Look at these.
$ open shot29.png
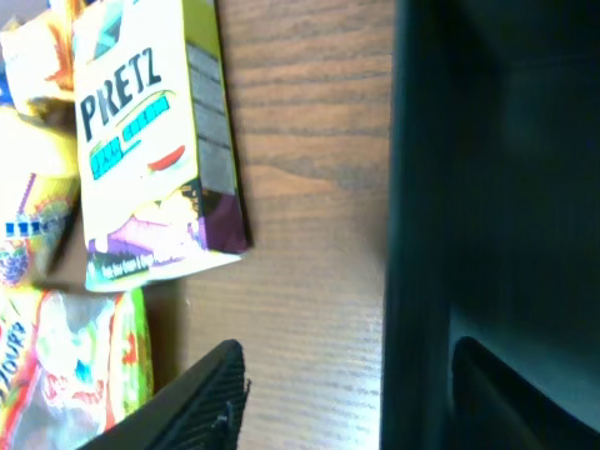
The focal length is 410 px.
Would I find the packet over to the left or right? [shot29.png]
left
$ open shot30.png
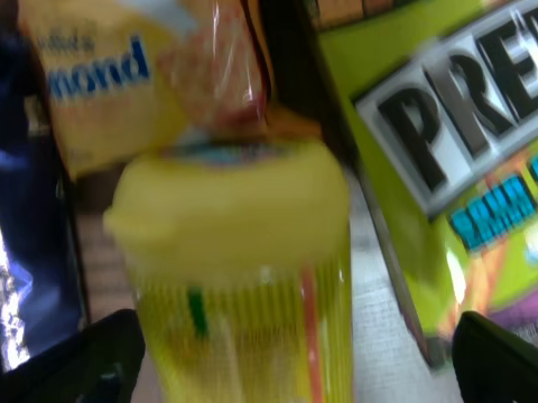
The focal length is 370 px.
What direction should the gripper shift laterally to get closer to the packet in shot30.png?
left
